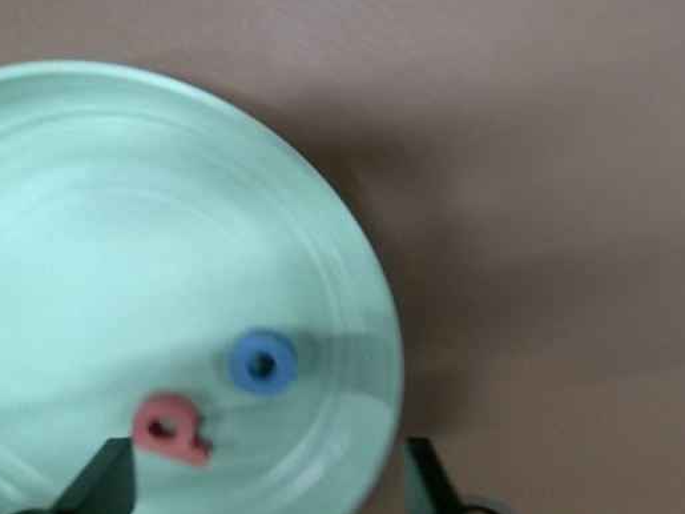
Operator: Which way and how far, on each of its three axes, should the hand travel to reach the green plate @ column 32, row 266?
a) right: 0.086 meters, down: 0.057 meters, forward: 0.024 meters
b) left: 0.086 meters, up: 0.057 meters, forward: 0.024 meters
c) right: 0.086 meters, up: 0.057 meters, forward: 0.024 meters
d) left: 0.086 meters, down: 0.057 meters, forward: 0.024 meters
Robot: b
